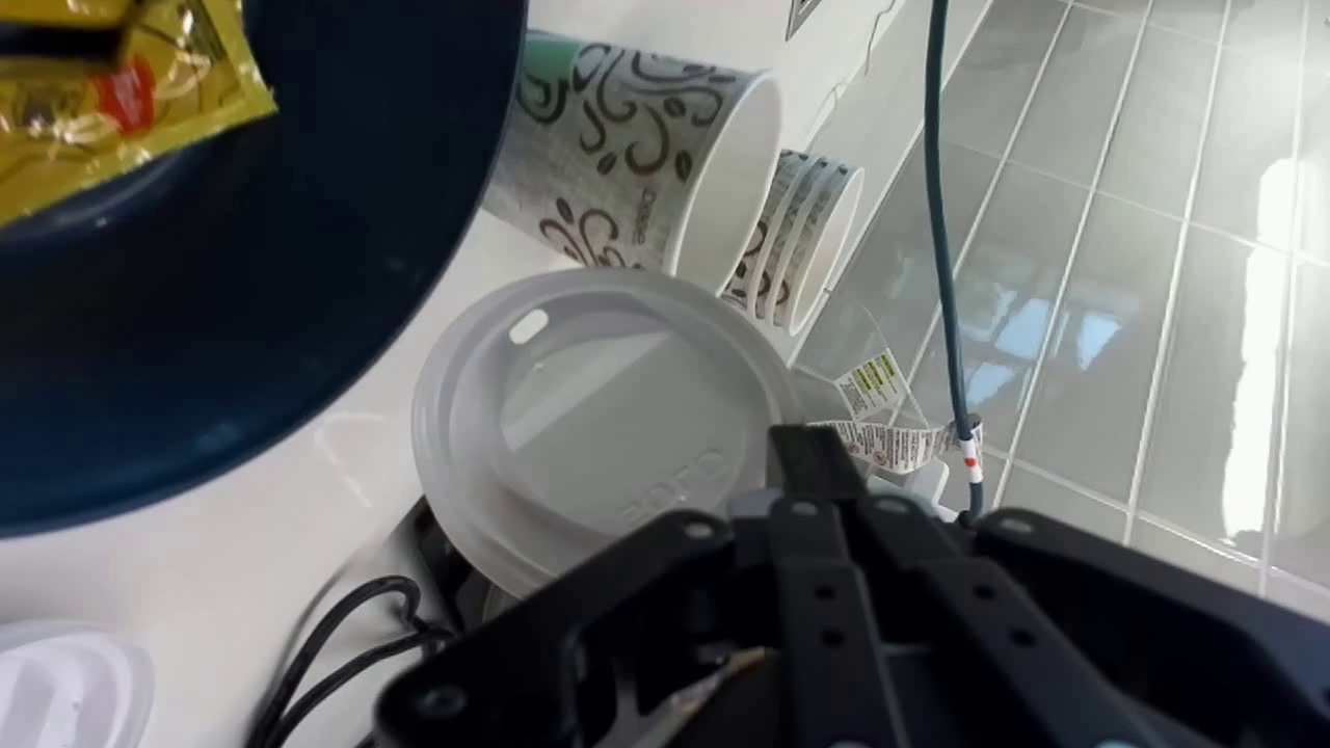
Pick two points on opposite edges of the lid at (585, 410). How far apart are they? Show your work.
Physical size ~ 8.5 cm
Edge pixels: (421, 479), (761, 337)
Apparent size = sqrt((761 - 421)**2 + (479 - 337)**2) = 368 px
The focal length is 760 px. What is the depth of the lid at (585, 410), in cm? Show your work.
Depth = focal length * physical size / apparent size = 760 * 8.5 / 368 = 17.6 cm
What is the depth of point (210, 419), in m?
0.166
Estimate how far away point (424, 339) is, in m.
0.327
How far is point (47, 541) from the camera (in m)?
0.209
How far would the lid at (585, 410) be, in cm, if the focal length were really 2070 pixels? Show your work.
Depth = focal length * physical size / apparent size = 2070 * 8.5 / 368 = 47.8 cm
